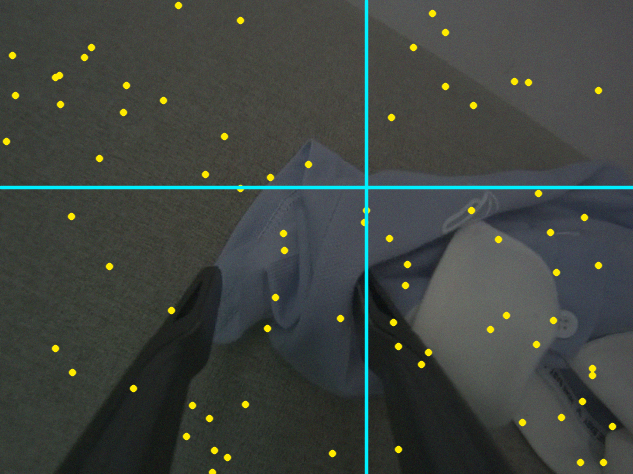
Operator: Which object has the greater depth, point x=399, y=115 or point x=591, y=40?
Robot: point x=591, y=40
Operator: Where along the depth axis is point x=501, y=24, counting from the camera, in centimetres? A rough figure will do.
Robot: 46
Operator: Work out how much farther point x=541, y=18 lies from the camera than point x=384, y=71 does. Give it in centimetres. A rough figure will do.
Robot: 17
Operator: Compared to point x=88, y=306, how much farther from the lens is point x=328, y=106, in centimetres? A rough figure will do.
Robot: 9
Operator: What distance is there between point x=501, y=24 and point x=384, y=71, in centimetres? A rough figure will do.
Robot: 32
